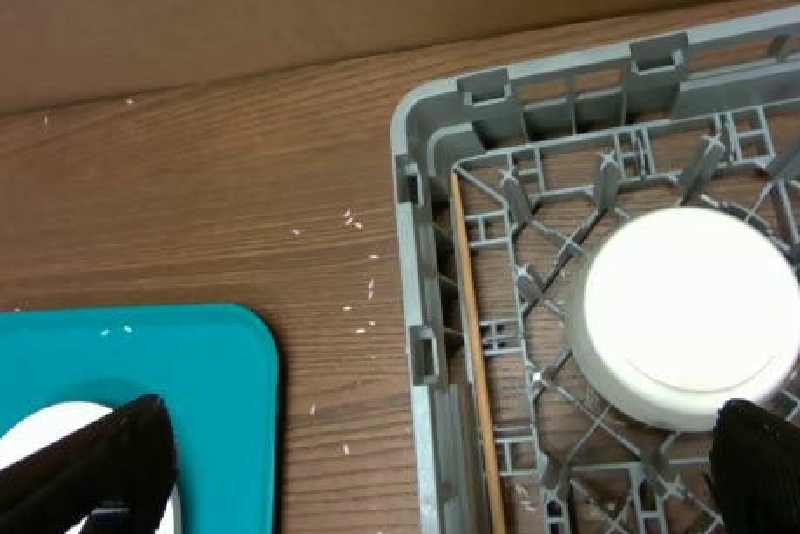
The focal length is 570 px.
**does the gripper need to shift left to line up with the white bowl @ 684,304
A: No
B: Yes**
A: No

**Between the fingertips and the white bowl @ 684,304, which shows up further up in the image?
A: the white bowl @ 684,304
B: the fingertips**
A: the white bowl @ 684,304

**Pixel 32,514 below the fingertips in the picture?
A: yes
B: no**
A: yes

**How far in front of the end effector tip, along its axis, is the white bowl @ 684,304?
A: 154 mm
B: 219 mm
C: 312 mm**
A: 154 mm

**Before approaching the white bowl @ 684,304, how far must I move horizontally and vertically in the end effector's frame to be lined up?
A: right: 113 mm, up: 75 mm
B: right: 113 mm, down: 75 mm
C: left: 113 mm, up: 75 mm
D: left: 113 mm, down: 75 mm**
B: right: 113 mm, down: 75 mm

